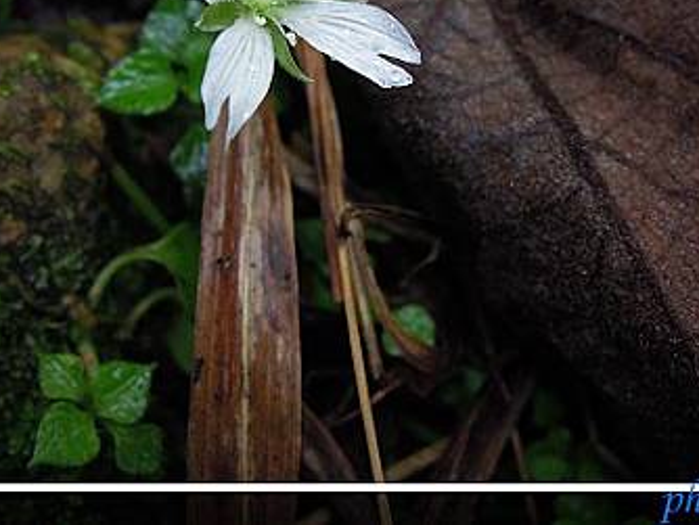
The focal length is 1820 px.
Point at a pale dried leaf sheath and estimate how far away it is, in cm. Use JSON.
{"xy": [245, 316], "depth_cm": 12.1}
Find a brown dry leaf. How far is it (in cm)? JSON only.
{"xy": [620, 30], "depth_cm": 12.4}
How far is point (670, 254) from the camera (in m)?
0.121
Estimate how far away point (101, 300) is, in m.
0.126
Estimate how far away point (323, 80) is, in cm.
12.7
